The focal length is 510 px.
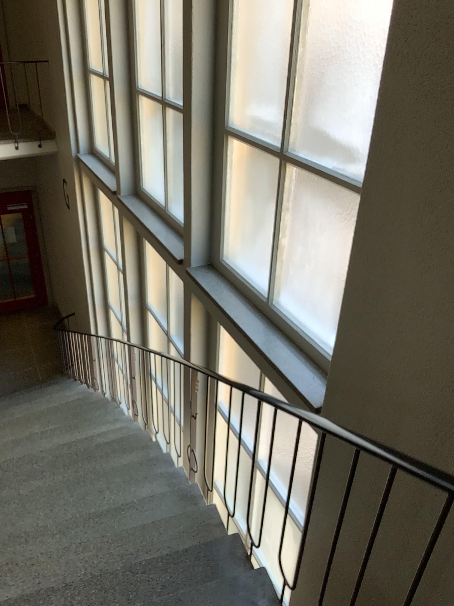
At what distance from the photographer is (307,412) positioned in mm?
2195

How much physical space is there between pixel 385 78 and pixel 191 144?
1753mm

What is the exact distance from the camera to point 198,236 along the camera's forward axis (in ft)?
10.8

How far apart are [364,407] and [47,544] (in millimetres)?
1859

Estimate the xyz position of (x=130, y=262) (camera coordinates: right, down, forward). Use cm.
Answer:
(-94, -33, 497)

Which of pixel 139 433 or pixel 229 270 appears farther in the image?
pixel 139 433

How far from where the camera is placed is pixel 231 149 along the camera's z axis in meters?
3.03

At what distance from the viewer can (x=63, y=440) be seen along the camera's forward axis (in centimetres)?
455

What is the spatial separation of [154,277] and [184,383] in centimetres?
118

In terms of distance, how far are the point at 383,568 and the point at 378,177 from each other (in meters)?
1.44

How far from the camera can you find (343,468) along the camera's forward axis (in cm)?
209

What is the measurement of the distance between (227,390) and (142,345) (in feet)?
8.33

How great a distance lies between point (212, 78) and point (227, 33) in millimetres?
241

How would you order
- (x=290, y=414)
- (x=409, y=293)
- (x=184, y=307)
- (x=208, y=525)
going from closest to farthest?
(x=409, y=293)
(x=290, y=414)
(x=208, y=525)
(x=184, y=307)

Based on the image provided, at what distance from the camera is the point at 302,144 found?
2.33m

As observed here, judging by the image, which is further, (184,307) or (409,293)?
(184,307)

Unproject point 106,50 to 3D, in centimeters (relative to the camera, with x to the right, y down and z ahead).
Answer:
(-104, -214, 439)

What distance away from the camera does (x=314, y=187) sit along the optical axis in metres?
2.33

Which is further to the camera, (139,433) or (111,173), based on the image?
(111,173)

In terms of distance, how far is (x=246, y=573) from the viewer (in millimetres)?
2170

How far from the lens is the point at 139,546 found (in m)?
2.53

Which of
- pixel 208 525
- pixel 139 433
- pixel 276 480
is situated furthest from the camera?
pixel 139 433

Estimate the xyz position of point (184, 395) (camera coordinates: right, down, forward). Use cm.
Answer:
(-32, 76, 390)
